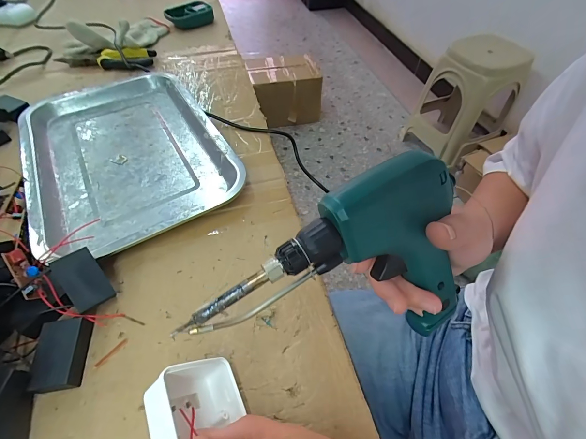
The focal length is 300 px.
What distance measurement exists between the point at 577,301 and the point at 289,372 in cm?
19.4

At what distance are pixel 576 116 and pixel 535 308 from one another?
15.2cm

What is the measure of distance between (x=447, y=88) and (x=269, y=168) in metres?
1.688

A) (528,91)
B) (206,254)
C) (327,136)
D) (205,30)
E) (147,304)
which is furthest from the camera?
(327,136)

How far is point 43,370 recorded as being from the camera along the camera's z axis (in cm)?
21.0

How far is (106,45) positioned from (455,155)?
57.88 inches

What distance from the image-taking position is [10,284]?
23.1 cm

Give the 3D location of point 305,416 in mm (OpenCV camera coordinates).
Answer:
(9, 139, 209)

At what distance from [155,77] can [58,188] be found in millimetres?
222

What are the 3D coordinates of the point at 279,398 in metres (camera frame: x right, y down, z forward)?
(-0.010, 0.130, 0.216)

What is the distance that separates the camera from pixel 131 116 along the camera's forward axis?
0.421 meters

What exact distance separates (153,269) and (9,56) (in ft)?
1.852

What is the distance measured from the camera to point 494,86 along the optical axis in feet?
4.015

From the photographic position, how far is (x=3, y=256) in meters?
0.235

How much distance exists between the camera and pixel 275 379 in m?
0.223

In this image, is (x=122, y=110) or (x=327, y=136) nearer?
(x=122, y=110)

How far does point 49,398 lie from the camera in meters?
0.214

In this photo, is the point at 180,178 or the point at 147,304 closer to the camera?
the point at 147,304

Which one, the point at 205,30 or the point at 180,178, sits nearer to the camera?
the point at 180,178

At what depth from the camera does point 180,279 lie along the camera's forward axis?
272 millimetres

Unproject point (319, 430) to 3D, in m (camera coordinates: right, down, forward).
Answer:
(0.018, 0.145, 0.204)

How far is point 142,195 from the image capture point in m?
0.329

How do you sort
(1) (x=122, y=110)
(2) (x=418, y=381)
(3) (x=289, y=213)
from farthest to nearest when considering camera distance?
(1) (x=122, y=110) > (2) (x=418, y=381) > (3) (x=289, y=213)
